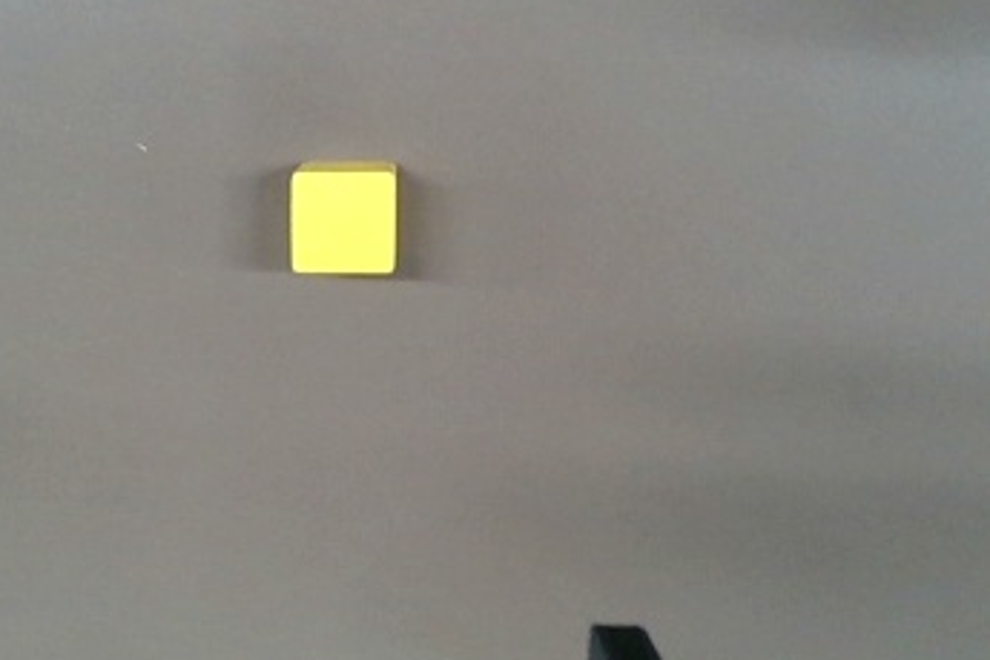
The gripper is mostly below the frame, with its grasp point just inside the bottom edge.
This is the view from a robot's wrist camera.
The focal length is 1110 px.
the yellow block at [345, 216] approach depth from the fingertips (inches) = 14.7
lateral correction for the yellow block at [345, 216] = right
